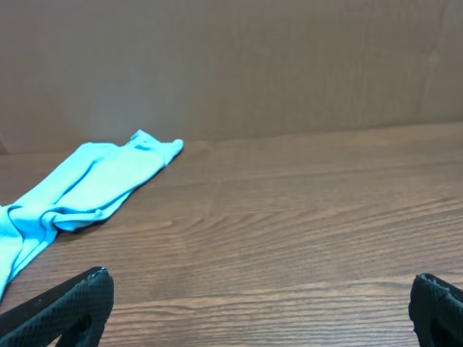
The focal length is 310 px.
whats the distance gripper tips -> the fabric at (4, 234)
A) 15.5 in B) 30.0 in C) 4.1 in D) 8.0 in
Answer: A
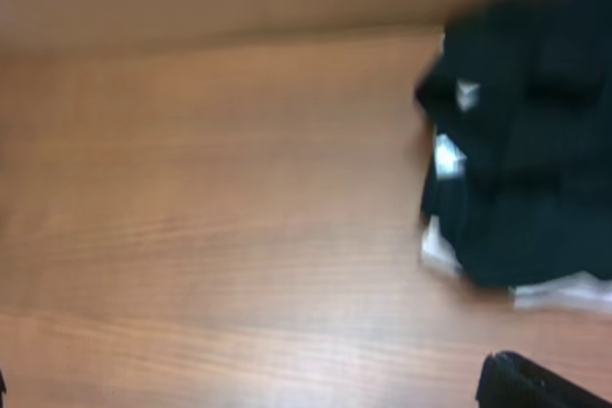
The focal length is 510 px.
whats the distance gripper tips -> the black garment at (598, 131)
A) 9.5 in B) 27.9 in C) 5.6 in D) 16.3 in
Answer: D
